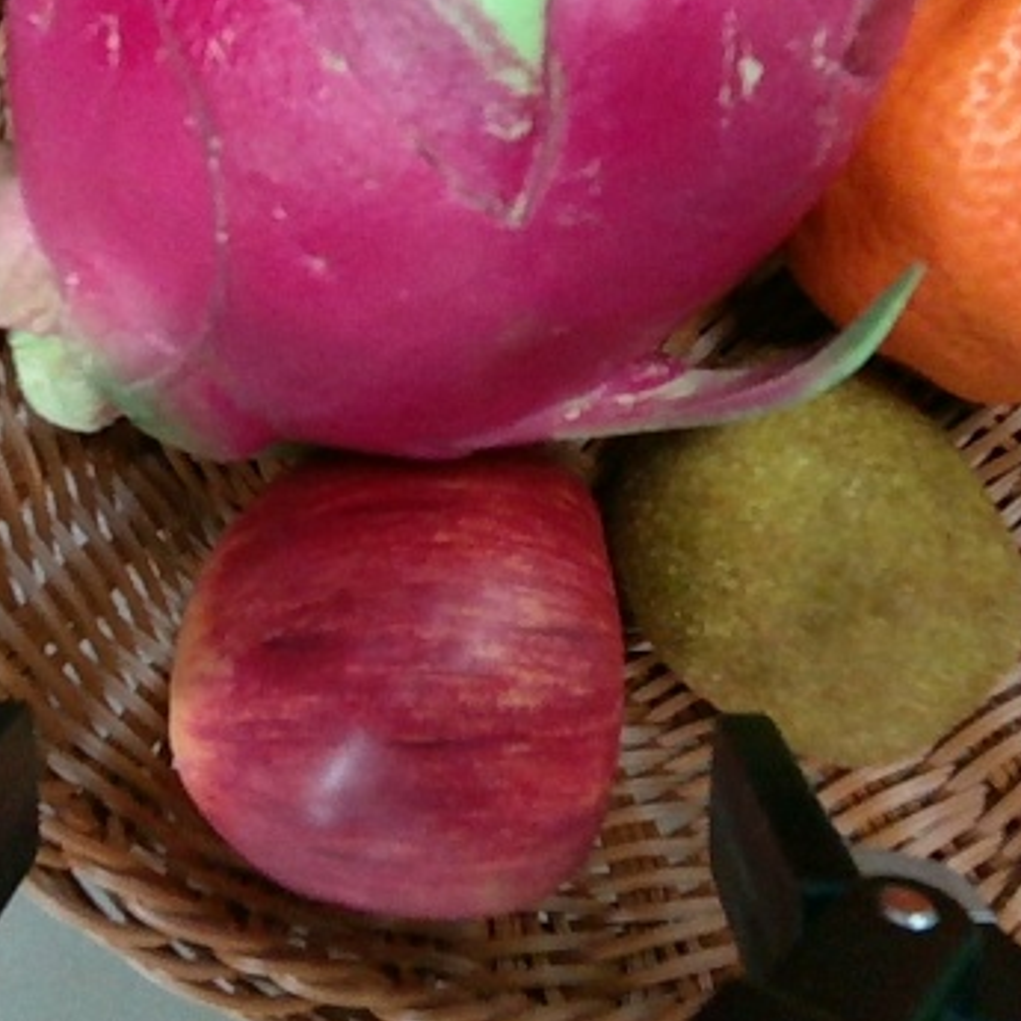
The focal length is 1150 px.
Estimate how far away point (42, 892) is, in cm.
17.3
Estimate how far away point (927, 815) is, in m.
0.188
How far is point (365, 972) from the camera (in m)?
0.182
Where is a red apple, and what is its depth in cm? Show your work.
Position in the image: (395, 699)
Edges: (173, 685), (622, 685)
Span in the image = 622 - 173 = 449 px
True span ~ 6.2 cm
Distance = focal length * true span / span in the image = 1150 * 6.2 / 449 = 15.9 cm
